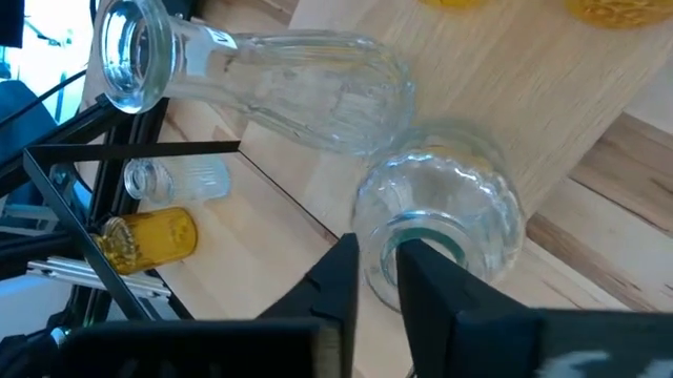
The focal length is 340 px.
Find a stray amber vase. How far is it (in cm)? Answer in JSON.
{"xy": [143, 240], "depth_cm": 34.7}
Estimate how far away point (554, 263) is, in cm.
21.3
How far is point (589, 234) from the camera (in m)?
0.202
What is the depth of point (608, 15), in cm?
14.7
